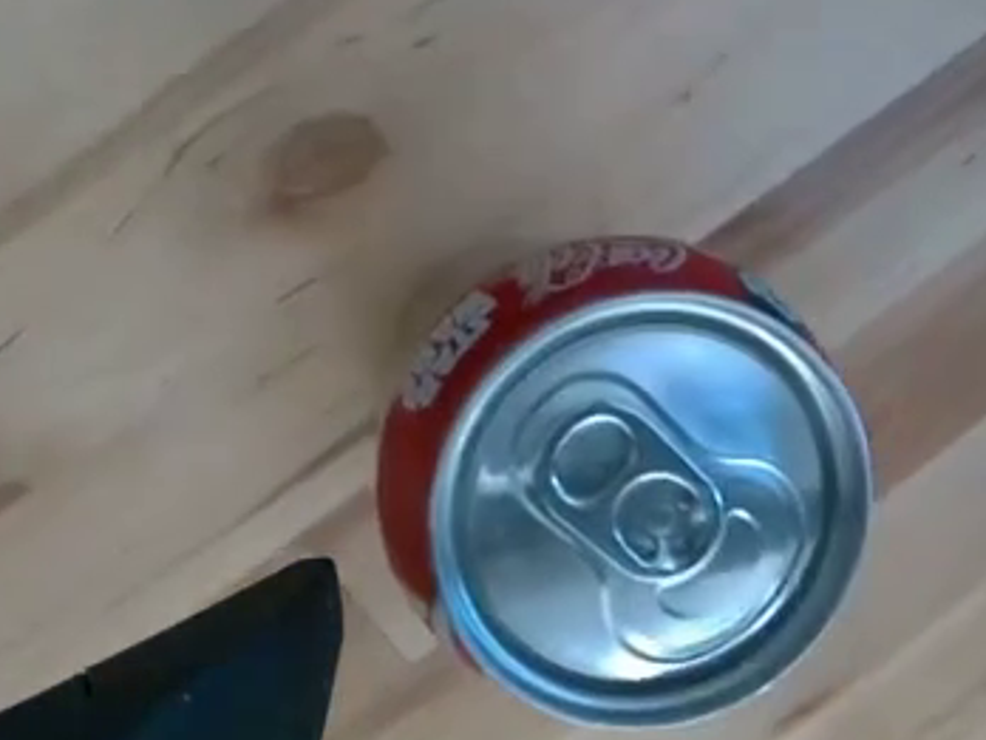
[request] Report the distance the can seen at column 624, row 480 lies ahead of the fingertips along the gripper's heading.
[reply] 3.9 centimetres.
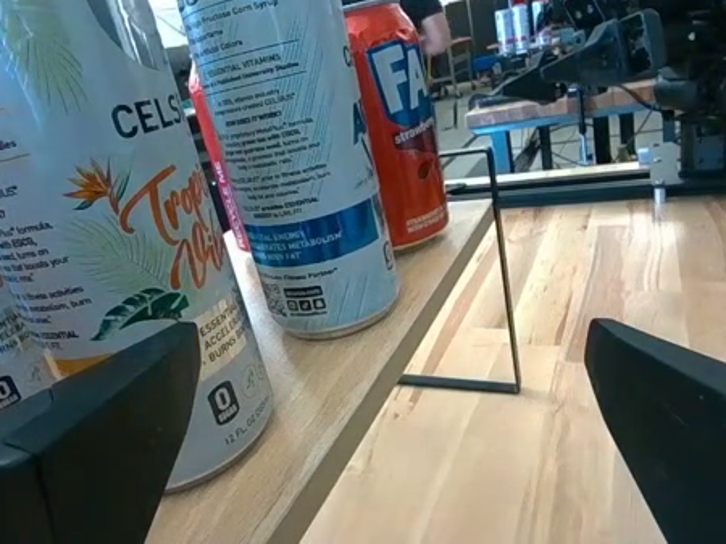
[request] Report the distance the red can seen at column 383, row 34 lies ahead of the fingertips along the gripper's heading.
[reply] 16.4 centimetres.
